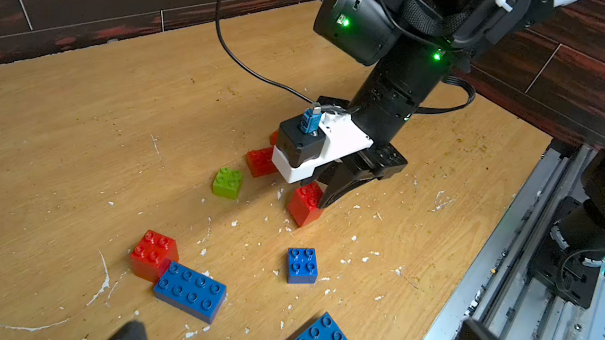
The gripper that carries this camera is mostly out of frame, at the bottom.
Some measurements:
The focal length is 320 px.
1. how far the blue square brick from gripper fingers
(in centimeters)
26.4 cm
